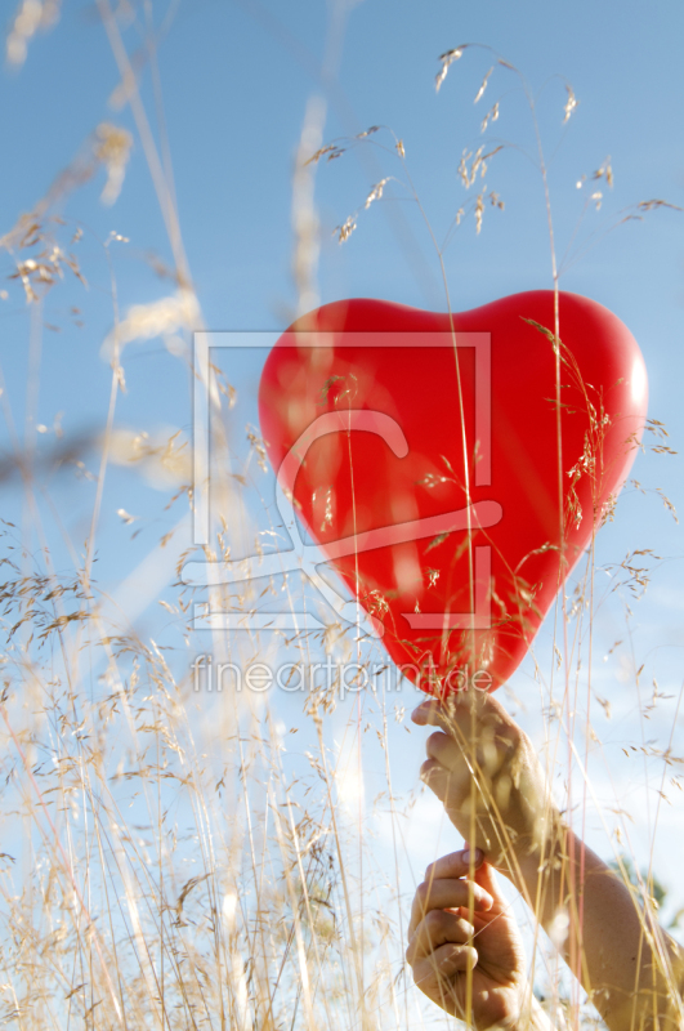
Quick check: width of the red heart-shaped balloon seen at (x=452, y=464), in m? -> 0.260 m
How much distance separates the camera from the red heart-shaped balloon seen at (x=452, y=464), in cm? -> 71.1 cm
